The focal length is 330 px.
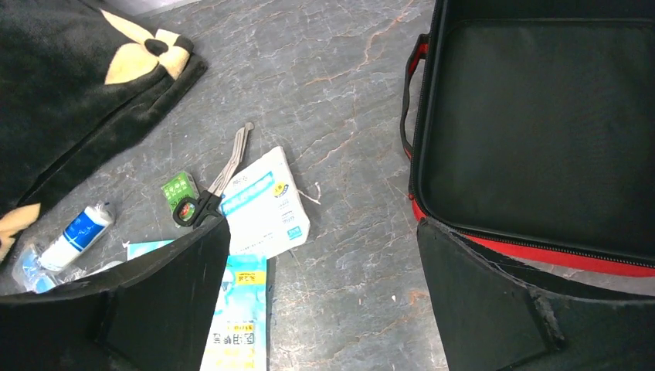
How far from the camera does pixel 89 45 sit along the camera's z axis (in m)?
0.39

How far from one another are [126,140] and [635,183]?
0.56 meters

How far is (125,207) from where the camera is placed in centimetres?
43.0

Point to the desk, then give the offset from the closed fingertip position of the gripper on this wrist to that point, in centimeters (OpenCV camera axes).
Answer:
(347,93), offset (2.7, -12.6, 24.0)

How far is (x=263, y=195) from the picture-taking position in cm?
36.3

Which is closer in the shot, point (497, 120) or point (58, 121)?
point (497, 120)

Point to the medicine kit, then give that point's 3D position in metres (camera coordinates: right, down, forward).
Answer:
(541, 131), at (0.209, -0.053, 0.321)

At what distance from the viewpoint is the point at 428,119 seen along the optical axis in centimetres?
27.1

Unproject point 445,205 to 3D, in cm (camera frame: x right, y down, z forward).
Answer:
(11.7, 1.8, 32.6)

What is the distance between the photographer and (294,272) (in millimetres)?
352

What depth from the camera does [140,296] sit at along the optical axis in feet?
0.26

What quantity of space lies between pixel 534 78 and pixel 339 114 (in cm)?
20.4

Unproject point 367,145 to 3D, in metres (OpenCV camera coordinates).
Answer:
(0.045, -0.045, 0.367)

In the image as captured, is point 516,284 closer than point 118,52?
Yes

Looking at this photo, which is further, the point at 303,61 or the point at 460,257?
the point at 303,61

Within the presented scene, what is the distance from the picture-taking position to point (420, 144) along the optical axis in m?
0.27

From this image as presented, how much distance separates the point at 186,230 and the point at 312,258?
160 millimetres

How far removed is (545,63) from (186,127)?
1.381ft

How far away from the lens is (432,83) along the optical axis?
277mm
